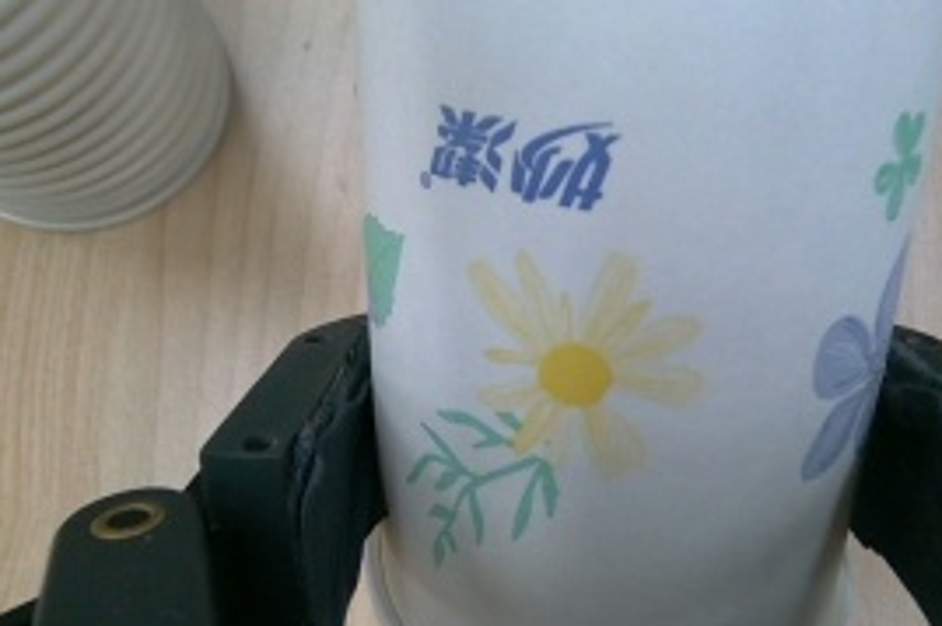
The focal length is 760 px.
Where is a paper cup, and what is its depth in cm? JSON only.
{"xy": [653, 106], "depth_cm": 5.8}
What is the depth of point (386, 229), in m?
0.073
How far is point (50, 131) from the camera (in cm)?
14.2
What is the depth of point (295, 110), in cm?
18.9
